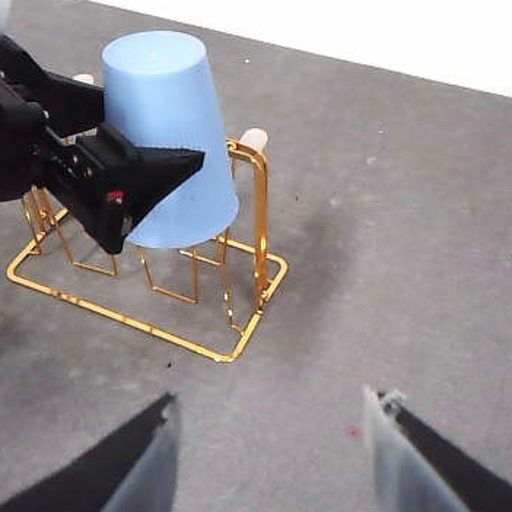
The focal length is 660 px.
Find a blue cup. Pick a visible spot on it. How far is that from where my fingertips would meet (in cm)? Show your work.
Where the fingertips would meet: at (283, 409), depth ≈ 13.4 cm
Blue cup: at (161, 101), depth ≈ 35.1 cm
Forward = object depth − fingertip depth = 35.1 − 13.4 = 21.7 cm
Right of the fingertips ≈ -6.6 cm
Down from the fingertips ≈ -12.2 cm
Distance = √(forward² + right² + down²) = √(21.7² + (-6.6)² + (-12.2)²) = 25.8 cm
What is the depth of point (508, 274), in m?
0.615
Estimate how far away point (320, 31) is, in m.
0.839
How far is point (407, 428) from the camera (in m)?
0.113
